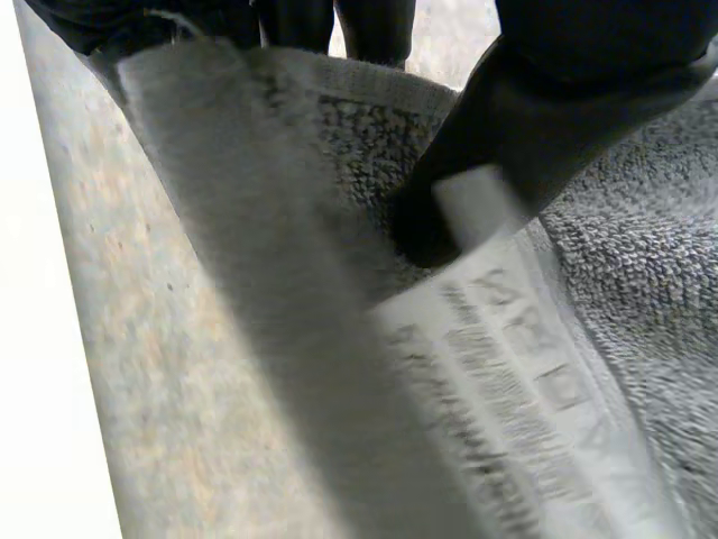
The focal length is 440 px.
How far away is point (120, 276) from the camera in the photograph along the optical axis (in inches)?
23.79

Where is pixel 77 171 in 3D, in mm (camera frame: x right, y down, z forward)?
(-398, -144, 616)

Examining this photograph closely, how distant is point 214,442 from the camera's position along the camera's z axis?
59.2 cm

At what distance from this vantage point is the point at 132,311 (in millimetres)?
600

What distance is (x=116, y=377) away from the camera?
58.4 centimetres

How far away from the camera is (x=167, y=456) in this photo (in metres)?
0.579

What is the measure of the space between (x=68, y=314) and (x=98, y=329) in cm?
4.4

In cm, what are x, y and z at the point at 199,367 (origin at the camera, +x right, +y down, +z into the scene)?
(-22.1, 13.0, 60.2)

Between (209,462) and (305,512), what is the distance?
14.8 centimetres

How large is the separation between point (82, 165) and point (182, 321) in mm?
264

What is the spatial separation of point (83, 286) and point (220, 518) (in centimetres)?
36.1

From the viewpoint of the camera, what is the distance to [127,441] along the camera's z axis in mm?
575

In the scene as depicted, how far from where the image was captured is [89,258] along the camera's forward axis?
1.972ft

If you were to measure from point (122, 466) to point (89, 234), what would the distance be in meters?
0.316

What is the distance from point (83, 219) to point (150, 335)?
0.187m

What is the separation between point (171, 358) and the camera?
597mm

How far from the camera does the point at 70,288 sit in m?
0.601

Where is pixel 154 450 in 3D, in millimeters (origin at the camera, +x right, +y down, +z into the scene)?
(-272, 235, 578)
